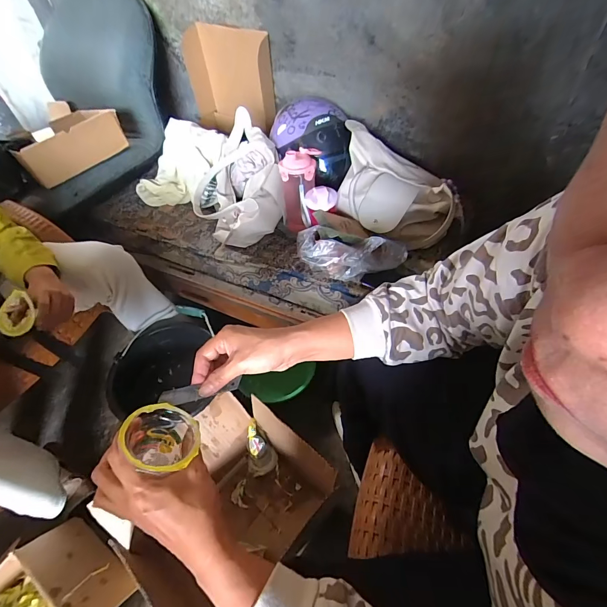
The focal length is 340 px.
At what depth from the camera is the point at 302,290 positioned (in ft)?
2.500

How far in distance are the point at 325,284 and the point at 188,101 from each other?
3.013 ft

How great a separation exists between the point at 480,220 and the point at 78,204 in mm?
1109

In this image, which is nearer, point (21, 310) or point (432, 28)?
point (21, 310)

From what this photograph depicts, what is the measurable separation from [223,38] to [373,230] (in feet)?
2.257

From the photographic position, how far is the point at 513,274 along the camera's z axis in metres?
0.294

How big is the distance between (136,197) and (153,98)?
11.29 inches

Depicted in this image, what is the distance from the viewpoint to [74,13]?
911mm

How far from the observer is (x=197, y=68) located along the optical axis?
1007 millimetres

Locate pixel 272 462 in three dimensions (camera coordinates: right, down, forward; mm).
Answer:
(-74, 387, 826)

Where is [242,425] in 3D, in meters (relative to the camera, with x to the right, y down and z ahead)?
(-0.139, 0.278, 0.770)

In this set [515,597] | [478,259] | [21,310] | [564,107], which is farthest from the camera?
[564,107]

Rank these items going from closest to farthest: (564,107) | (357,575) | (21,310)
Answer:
(357,575) → (21,310) → (564,107)

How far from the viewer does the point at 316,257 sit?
749 mm

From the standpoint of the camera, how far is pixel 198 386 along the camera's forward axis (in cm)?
39.8

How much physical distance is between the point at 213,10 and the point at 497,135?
2.678 ft

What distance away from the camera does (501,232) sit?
32.1 centimetres

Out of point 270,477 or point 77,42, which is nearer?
point 270,477

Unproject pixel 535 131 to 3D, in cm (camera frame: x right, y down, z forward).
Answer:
(53.2, -39.6, 78.0)

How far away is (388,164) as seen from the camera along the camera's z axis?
0.827 metres

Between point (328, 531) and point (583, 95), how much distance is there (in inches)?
42.67

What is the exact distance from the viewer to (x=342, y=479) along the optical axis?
0.823m
